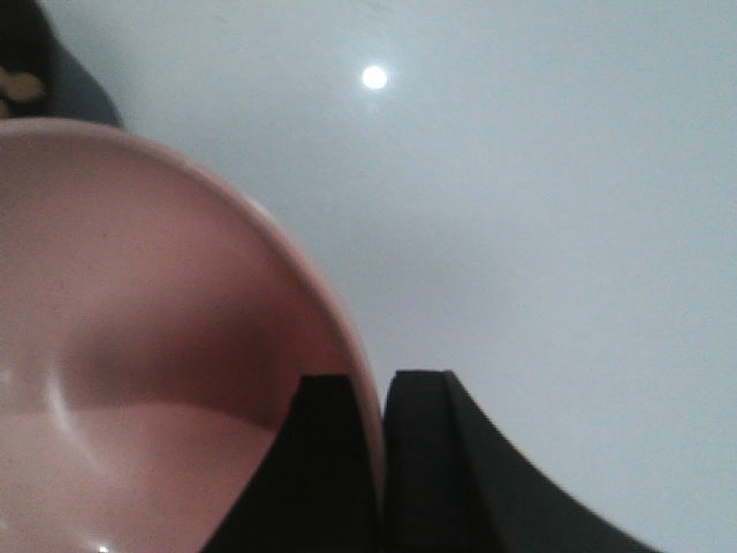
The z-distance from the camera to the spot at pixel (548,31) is 32 centimetres.
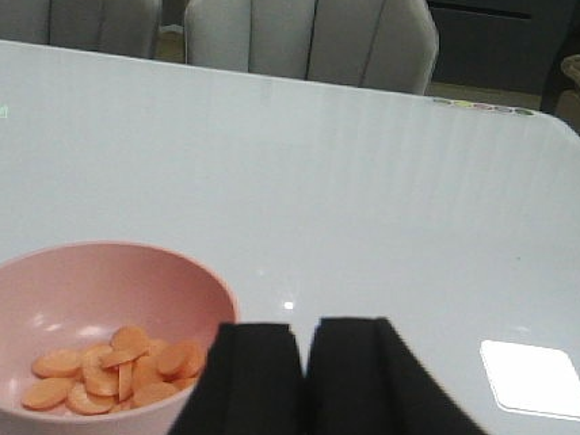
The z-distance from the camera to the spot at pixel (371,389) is 10 centimetres.
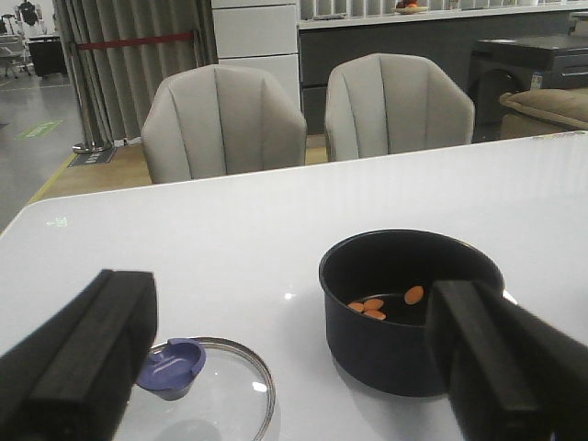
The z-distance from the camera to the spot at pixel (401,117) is 148 centimetres.
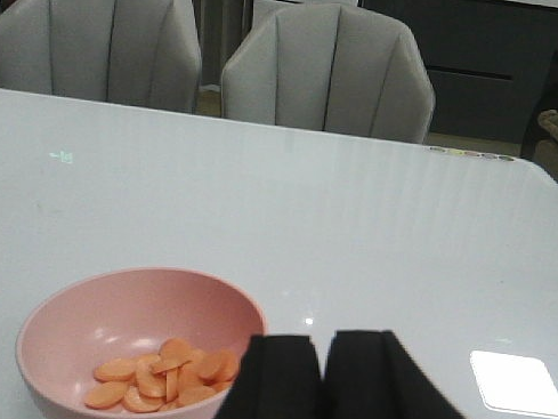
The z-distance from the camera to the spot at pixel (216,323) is 38 centimetres.
